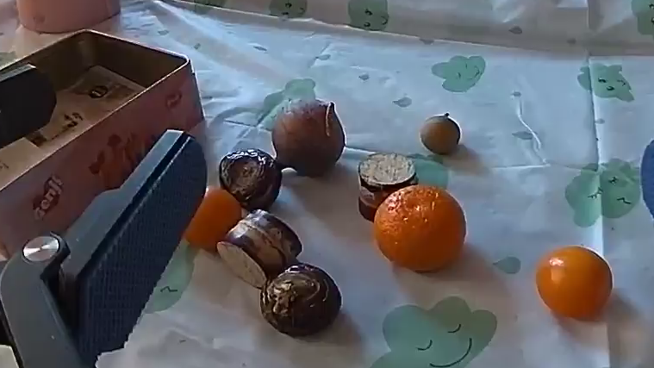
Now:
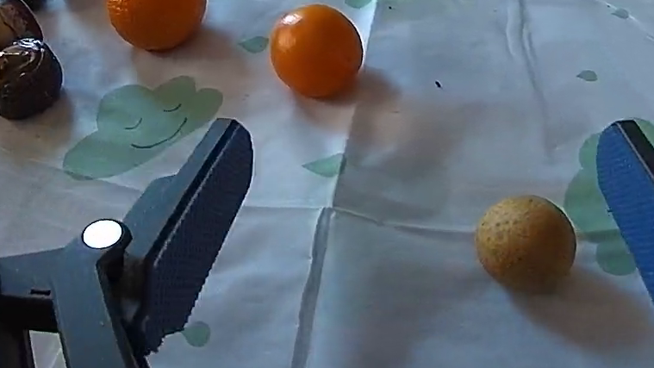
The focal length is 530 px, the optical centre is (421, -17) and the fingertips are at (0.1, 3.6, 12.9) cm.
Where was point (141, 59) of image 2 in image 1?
[407, 277]
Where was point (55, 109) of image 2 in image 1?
[337, 326]
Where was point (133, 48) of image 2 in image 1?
[396, 266]
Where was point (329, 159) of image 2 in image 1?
out of view
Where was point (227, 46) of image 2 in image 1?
[485, 268]
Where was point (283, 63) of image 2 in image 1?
[552, 294]
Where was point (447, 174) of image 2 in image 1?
out of view
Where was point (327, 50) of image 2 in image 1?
[591, 287]
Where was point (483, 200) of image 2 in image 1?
out of view
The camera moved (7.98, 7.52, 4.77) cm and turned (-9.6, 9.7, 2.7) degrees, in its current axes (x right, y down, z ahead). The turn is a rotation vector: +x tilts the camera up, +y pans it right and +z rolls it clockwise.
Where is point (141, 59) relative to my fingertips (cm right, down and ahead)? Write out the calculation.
Same point in image 1: (407, 277)
Lens distortion: too large to triangulate
Estimated depth ≈ 20.7 cm
Right of the camera ≈ -12.2 cm
Down from the camera ≈ 3.3 cm
From the fingertips = (right, down, depth) − fingertips = (-12.2, 3.3, 20.7) − (0.1, 3.6, 12.9) = (-12.3, -0.3, 7.8) cm
Would closing now pinch that exact spot? no
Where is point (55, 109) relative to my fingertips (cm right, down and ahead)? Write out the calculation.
Same point in image 1: (337, 326)
Lens distortion: too large to triangulate
Estimated depth ≈ 17.2 cm
Right of the camera ≈ -14.8 cm
Down from the camera ≈ 5.1 cm
From the fingertips = (right, down, depth) − fingertips = (-14.8, 5.1, 17.2) − (0.1, 3.6, 12.9) = (-14.9, 1.5, 4.3) cm
Would closing now pinch that exact spot? no
